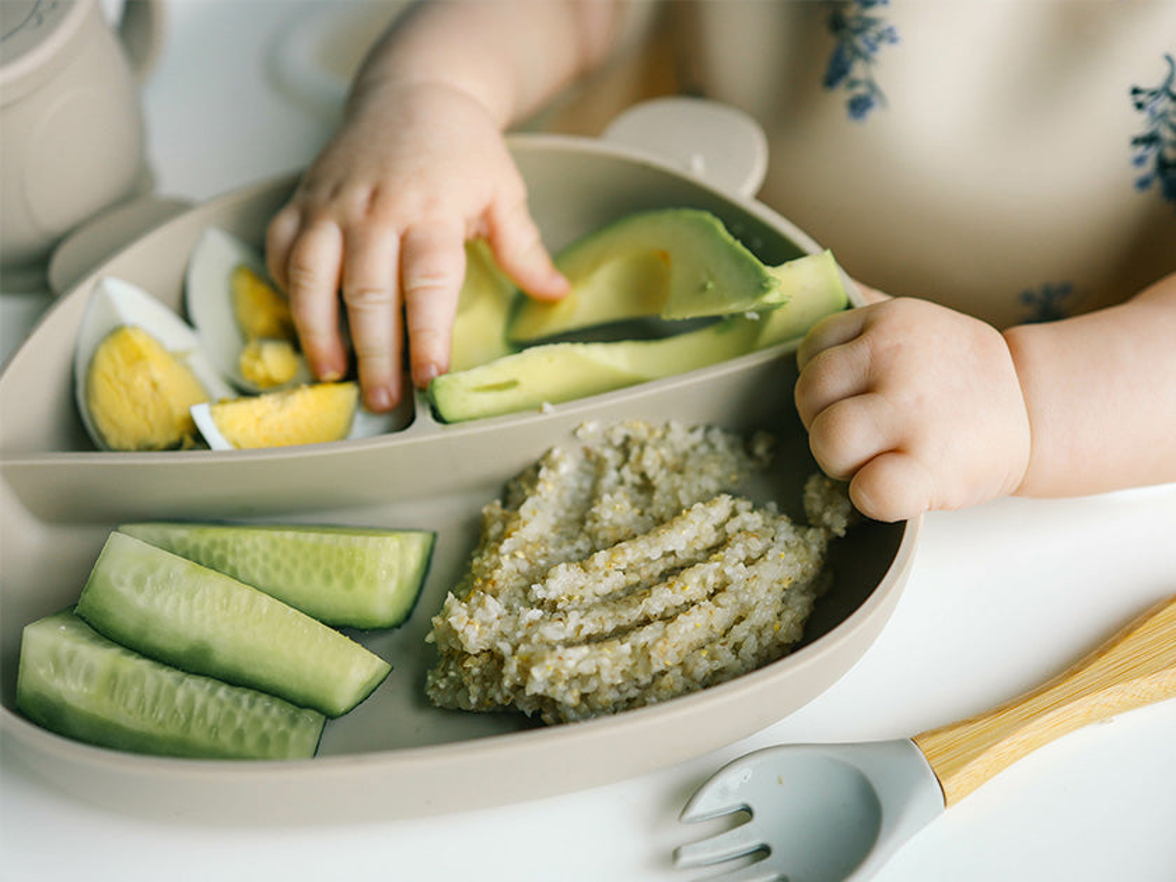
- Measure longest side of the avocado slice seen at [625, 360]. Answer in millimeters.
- 91 millimetres
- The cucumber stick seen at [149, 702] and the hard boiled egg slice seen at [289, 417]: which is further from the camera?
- The hard boiled egg slice
